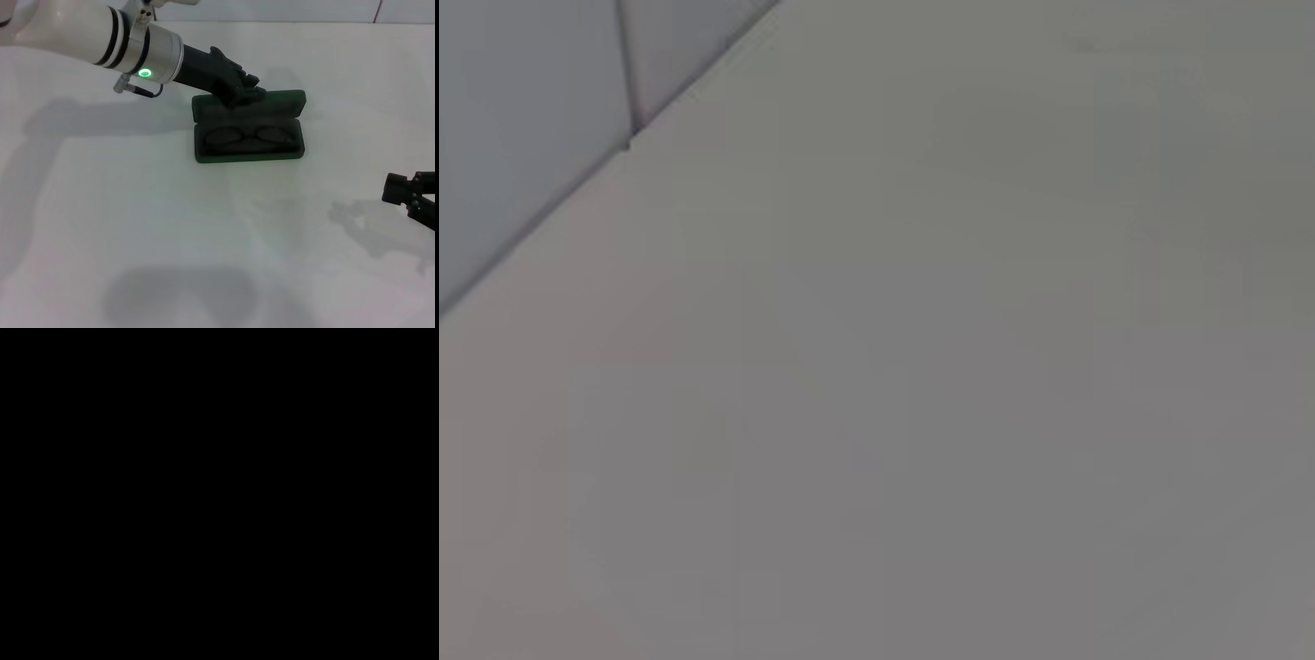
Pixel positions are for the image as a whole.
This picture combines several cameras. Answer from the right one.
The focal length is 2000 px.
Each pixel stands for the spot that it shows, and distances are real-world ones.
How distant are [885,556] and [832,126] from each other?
133mm

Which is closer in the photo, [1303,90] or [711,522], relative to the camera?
[711,522]

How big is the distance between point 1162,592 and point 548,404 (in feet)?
0.399

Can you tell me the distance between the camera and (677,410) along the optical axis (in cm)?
38.4

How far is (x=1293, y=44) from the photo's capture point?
0.479 metres

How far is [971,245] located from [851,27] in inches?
3.55

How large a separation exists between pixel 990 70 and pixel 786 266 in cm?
8.6

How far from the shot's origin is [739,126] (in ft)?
1.496

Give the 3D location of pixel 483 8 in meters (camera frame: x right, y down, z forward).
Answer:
(-0.076, -0.063, 0.399)

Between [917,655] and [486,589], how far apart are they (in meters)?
0.075

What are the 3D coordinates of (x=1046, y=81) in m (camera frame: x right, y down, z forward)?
(0.040, -0.059, 0.468)

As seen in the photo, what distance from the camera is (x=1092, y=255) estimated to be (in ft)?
1.368

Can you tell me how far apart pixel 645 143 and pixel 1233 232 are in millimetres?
132

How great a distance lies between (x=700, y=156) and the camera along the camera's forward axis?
0.447m

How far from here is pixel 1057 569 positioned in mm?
350

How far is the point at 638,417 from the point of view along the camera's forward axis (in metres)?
0.383

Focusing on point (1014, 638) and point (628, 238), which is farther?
point (628, 238)

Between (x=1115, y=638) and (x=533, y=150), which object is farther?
(x=533, y=150)

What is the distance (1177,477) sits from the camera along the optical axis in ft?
1.202

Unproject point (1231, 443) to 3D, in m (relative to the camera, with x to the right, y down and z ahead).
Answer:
(0.066, 0.021, 0.373)

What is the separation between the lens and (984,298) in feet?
1.337
